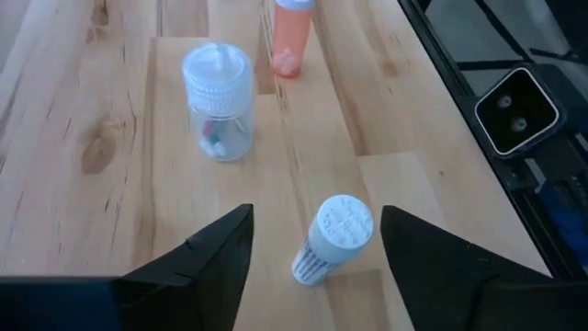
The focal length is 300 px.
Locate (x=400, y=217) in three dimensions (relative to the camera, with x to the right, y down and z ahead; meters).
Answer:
(0.033, 0.015, 0.093)

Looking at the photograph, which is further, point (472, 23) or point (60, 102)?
point (472, 23)

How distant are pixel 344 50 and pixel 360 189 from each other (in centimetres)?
12.8

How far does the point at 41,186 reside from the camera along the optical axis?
15.9 cm

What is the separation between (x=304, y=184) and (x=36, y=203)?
14.4 centimetres

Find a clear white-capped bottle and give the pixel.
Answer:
(218,101)

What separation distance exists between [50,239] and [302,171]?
0.446ft

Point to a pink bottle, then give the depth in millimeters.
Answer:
[289,37], 192 millimeters

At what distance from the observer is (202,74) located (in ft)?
0.437

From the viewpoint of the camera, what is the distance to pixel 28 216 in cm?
15.1

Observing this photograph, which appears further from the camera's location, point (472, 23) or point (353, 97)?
point (472, 23)

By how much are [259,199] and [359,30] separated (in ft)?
0.600

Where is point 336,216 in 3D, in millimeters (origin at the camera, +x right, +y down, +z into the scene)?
(13, 15, 95)

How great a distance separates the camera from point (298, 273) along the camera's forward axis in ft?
0.472

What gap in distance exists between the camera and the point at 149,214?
0.159 m

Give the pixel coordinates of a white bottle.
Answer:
[333,241]

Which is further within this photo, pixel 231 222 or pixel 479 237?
pixel 479 237

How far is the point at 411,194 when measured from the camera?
185mm

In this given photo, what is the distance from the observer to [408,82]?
23.6 cm

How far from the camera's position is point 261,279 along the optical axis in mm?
150
